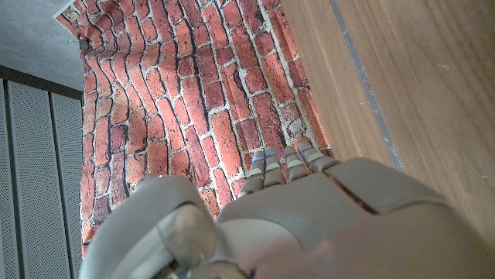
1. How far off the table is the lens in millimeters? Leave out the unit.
139
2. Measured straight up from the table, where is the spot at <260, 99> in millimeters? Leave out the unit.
150
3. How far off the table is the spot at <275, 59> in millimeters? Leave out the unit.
67
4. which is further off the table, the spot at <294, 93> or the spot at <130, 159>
spot at <130, 159>
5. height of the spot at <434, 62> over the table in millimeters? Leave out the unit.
0
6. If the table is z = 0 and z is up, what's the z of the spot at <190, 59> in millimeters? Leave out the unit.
342
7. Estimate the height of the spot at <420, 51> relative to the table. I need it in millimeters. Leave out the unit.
0
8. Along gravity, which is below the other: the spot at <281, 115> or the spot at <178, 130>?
spot at <281, 115>
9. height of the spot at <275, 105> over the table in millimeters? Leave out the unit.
112
